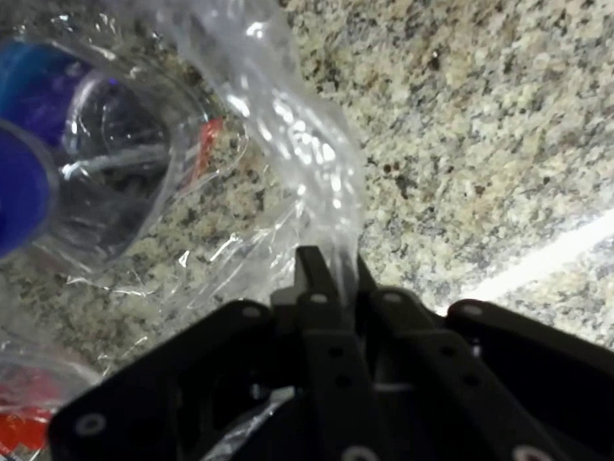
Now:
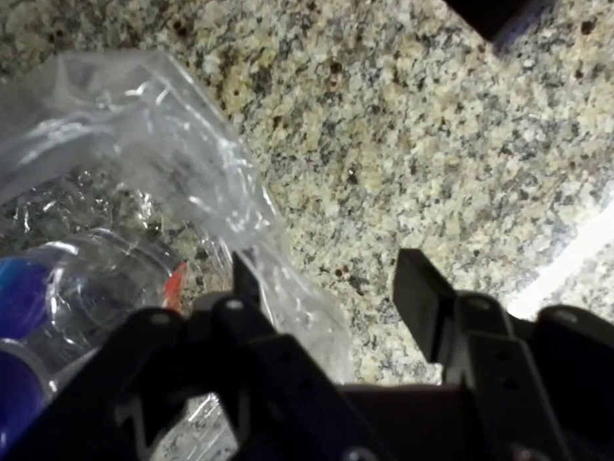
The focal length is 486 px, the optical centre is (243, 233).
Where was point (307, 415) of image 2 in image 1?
on the gripper
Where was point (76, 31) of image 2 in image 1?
out of view
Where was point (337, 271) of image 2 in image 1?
[386, 166]
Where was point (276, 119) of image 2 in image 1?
out of view
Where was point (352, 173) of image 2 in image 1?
[435, 56]
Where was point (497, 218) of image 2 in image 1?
[584, 146]
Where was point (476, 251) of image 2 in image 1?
[547, 178]
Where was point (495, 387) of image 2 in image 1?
on the gripper
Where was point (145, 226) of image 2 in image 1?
[185, 69]
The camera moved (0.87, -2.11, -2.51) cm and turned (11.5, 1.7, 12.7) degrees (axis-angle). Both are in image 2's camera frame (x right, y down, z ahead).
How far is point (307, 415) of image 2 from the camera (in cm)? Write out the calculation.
Match in image 1: it moves with the camera, so can't triangulate
Estimated depth ≈ 7.8 cm
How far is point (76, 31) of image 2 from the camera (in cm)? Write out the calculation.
Match in image 1: out of view, so can't triangulate
Estimated depth ≈ 28.1 cm
